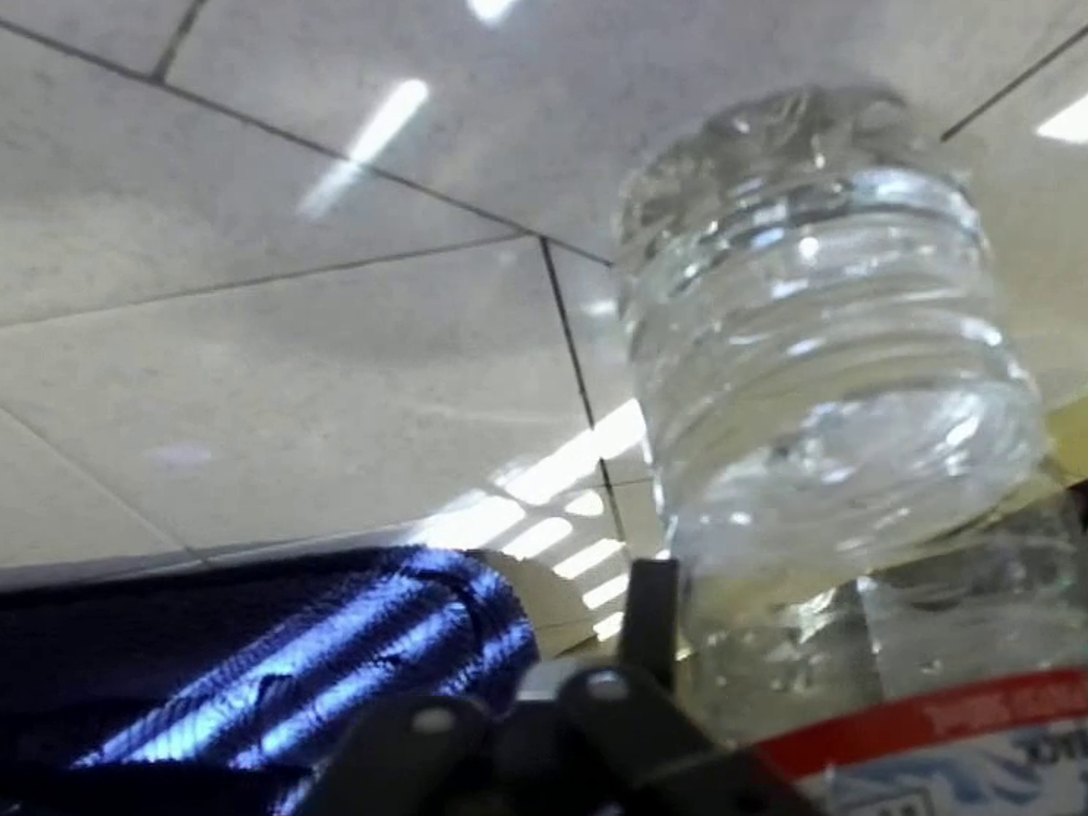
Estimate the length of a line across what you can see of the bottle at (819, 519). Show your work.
Real span ≈ 5.7 cm
Edge pixels: (681, 566), (1047, 444)
Apparent span = √((1047 − 681)² + (566 − 444)²) = 386 px
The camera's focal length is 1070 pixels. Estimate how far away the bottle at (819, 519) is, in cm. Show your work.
Distance = focal length × real span / apparent span = 1070 × 5.7 / 386 = 15.8 cm
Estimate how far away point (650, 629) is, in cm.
13.8
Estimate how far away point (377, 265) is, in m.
0.19
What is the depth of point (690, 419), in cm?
16.3
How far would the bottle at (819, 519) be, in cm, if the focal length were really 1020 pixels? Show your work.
Distance = focal length × real span / apparent span = 1020 × 5.7 / 386 = 15.1 cm
